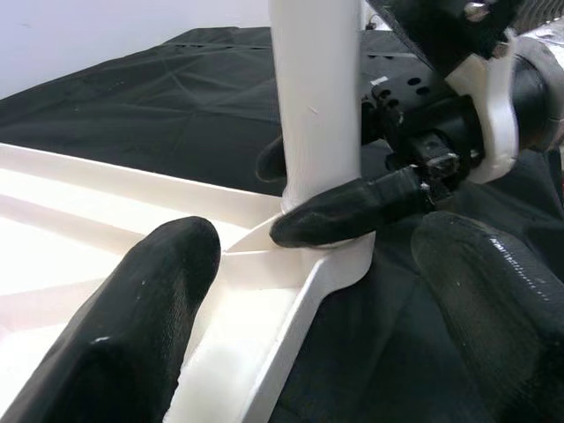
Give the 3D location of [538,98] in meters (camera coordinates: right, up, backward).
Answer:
(0.110, 0.049, -0.156)

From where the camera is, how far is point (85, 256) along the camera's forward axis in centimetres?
23.0

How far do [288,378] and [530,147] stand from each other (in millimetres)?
161

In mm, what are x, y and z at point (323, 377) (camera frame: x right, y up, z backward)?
(17, -75, -162)

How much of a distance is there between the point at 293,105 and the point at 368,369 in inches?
4.78

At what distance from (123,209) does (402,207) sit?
196 millimetres

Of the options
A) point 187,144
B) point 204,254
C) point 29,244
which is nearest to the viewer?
point 204,254

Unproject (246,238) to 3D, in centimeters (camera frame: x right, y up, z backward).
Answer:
(-2.1, -1.4, -19.0)

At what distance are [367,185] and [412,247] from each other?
5.8 centimetres

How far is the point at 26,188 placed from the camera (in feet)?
0.950

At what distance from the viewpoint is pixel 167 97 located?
39.6 cm

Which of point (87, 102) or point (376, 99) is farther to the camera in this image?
point (87, 102)

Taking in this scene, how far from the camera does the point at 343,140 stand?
0.160 m

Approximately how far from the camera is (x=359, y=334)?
17.5 centimetres

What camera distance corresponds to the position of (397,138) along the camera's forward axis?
16.5 centimetres

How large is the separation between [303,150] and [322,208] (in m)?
0.028

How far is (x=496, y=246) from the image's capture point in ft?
0.228

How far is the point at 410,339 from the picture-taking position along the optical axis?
0.169m

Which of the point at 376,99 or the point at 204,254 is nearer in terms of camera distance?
the point at 204,254

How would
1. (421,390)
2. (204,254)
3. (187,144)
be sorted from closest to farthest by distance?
1. (204,254)
2. (421,390)
3. (187,144)

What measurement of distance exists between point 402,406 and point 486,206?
0.145m

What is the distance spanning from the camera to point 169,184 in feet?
0.793

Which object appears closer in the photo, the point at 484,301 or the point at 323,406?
the point at 484,301
